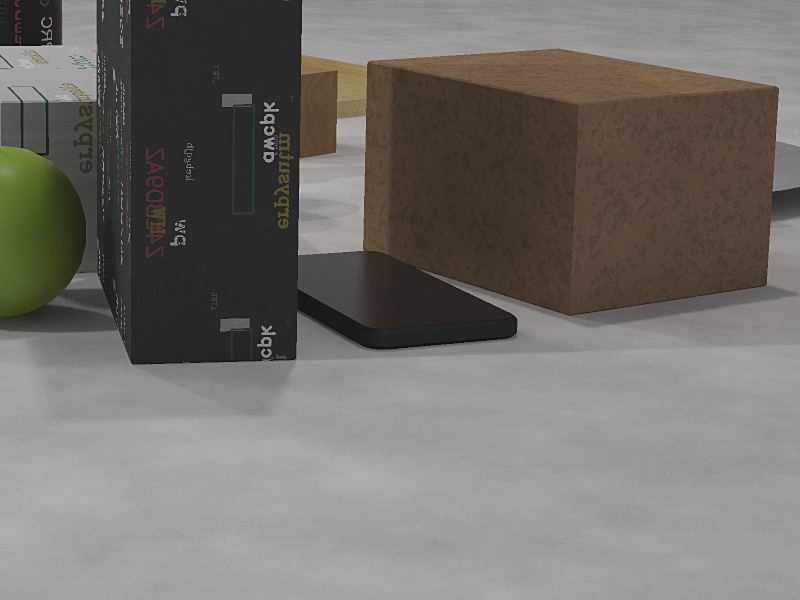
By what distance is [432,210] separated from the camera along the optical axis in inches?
40.34

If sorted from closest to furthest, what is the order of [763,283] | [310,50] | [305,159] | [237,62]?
[237,62], [763,283], [305,159], [310,50]

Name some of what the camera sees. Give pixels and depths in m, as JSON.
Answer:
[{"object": "phone", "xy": [393, 303], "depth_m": 0.934}]

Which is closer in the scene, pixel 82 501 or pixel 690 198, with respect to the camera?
pixel 82 501

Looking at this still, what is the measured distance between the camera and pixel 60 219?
0.906m

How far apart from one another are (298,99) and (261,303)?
7.8cm

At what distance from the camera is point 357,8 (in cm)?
214.3

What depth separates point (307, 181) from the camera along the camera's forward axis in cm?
124.9

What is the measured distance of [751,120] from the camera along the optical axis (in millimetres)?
996

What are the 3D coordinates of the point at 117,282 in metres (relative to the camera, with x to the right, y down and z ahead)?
(-0.111, -0.007, 0.909)

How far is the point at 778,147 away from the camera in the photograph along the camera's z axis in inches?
51.77

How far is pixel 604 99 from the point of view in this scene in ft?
3.109

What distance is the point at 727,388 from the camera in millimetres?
850

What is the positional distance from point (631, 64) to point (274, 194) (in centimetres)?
26.6

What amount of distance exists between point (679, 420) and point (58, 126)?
33.0 cm

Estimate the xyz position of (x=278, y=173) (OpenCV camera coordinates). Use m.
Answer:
(-0.045, -0.047, 0.856)

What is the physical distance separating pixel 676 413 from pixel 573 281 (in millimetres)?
148

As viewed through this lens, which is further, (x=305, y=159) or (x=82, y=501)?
(x=305, y=159)
